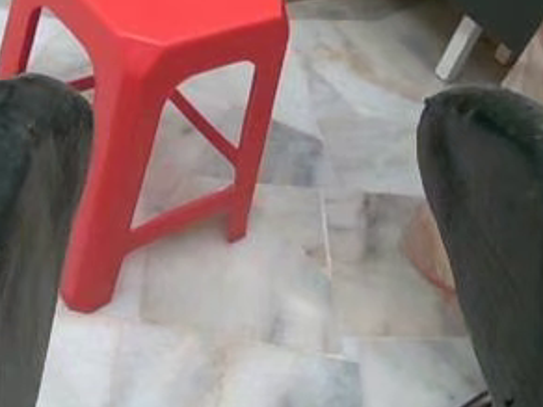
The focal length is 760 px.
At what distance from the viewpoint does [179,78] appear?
2.797 ft

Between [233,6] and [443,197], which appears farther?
[233,6]

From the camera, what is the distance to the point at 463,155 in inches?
3.54

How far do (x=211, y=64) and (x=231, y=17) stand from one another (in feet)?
0.201

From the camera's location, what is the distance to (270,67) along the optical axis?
38.12 inches

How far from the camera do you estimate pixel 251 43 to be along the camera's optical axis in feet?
2.981

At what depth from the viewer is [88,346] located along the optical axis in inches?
39.70

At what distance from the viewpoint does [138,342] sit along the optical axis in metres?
1.037

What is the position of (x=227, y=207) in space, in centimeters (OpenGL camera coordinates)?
(-6.7, -0.3, -113.4)

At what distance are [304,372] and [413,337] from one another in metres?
0.208

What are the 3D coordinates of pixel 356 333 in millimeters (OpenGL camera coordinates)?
(127, -195, -1167)

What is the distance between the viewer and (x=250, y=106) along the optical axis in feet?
3.376

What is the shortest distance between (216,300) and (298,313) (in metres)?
0.129

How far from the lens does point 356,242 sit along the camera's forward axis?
130.2 centimetres

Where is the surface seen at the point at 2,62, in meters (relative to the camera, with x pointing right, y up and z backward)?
(-0.370, 0.195, -0.992)

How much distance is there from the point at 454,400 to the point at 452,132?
43.91 inches

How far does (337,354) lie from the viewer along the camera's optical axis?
3.704 feet

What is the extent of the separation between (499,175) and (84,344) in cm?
98.7

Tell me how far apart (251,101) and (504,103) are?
0.940 meters
